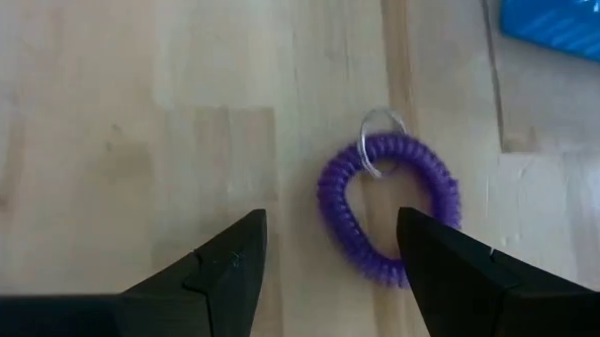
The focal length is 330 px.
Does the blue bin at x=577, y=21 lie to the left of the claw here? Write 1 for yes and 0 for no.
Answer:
0
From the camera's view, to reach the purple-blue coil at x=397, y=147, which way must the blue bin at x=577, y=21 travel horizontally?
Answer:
Left.
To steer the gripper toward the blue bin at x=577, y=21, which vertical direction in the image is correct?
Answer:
Up.
